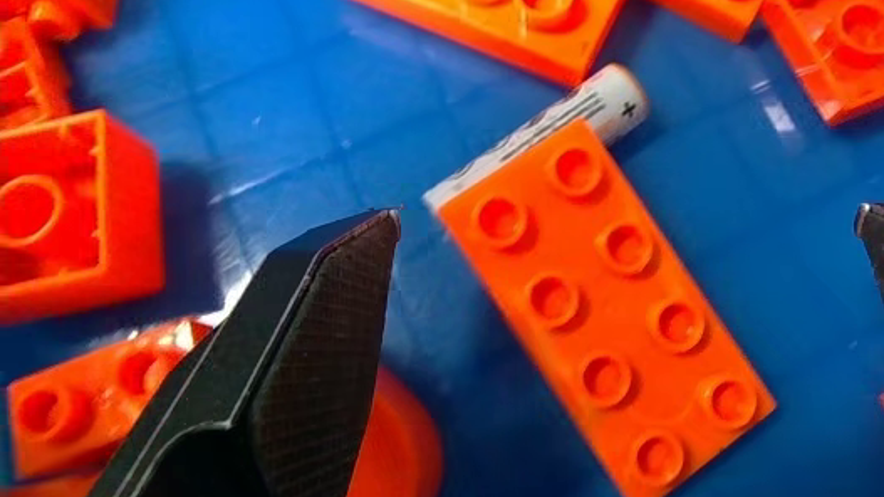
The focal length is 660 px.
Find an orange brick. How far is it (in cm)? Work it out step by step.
Location: (604, 308)
Edge pixels: (508, 163), (707, 460)
Span in pixels = sqrt((707 - 508)^2 + (460 - 163)^2) = 358 px
True span: about 6.2 cm
Depth = focal length * true span / span in pixels = 660 * 6.2 / 358 = 11.4 cm
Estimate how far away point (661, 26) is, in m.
0.15
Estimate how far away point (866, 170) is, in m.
0.14
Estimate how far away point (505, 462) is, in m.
0.12
